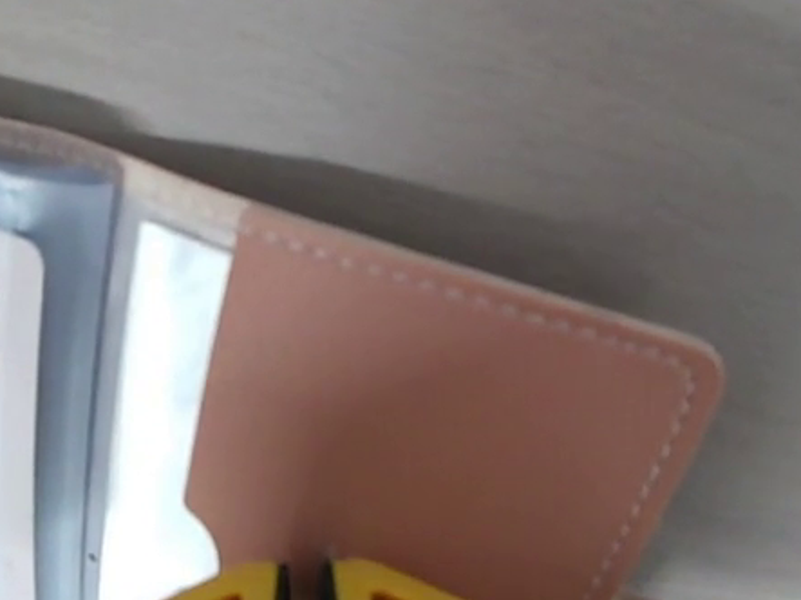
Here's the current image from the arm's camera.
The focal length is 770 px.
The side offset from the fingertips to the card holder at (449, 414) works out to 0.5 inches right.
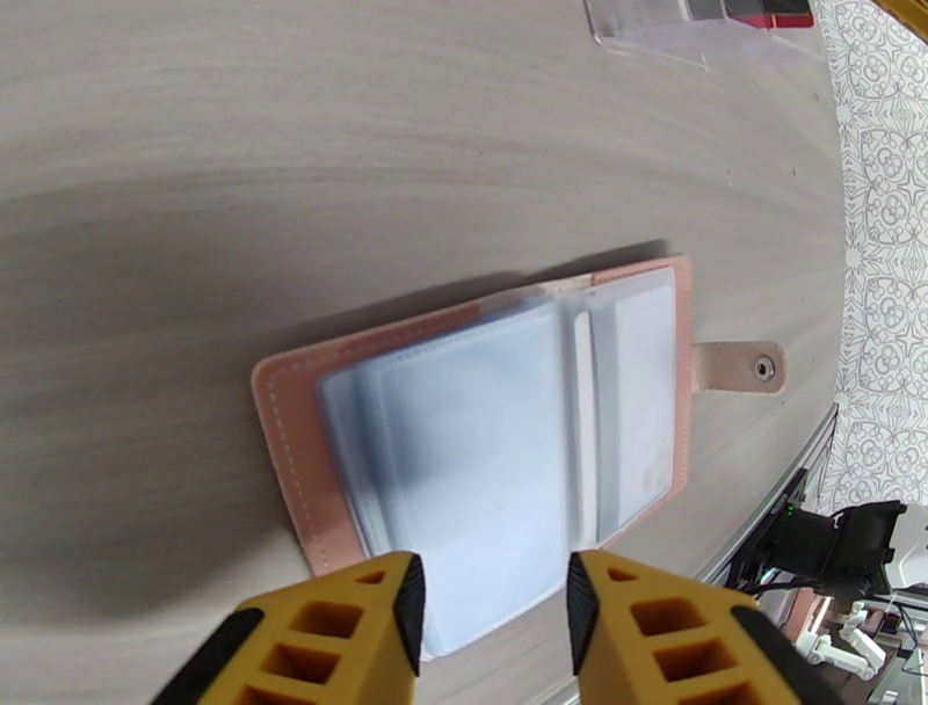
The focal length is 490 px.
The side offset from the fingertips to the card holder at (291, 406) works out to 1.6 inches left.
